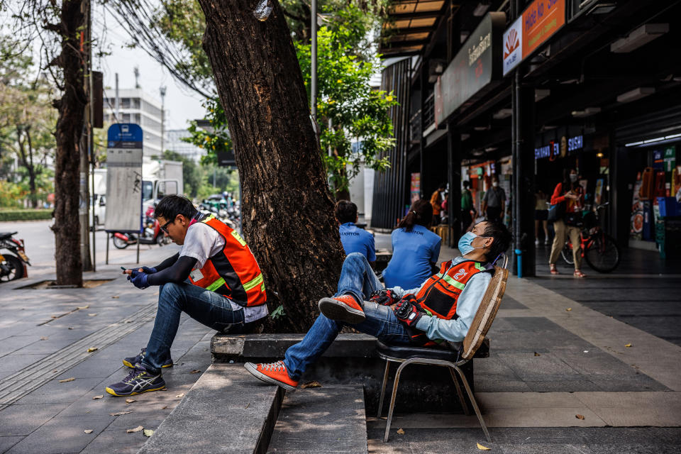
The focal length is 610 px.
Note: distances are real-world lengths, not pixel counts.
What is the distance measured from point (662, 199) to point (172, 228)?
37.4ft

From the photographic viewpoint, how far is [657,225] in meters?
13.4

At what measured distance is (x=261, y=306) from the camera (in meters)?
4.44

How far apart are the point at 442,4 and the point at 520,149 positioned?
8609mm

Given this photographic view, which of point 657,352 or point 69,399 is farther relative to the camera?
point 657,352

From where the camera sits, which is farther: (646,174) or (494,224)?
(646,174)

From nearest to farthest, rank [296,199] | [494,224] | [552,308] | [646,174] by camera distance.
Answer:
[494,224], [296,199], [552,308], [646,174]

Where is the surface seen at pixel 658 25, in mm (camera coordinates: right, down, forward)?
(4039, -2562, 7781)

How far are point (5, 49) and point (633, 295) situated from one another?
33.5 feet

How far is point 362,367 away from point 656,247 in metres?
12.5

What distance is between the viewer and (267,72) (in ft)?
14.6

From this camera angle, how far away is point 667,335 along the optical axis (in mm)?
6137

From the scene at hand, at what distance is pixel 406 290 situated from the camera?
487 cm

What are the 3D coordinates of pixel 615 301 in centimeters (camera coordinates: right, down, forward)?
(364, 98, 812)

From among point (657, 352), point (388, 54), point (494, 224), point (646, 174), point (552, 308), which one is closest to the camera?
point (494, 224)

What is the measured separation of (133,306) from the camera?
8445mm

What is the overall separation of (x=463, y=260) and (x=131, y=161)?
10.6 metres

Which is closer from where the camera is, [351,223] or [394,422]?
[394,422]

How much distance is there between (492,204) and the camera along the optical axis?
16.9m

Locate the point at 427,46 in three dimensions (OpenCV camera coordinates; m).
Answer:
(3.04, -6.31, 21.42)

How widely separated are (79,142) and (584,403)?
33.8 ft

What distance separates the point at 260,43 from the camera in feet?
14.6

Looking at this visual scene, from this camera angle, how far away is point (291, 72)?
4547 millimetres
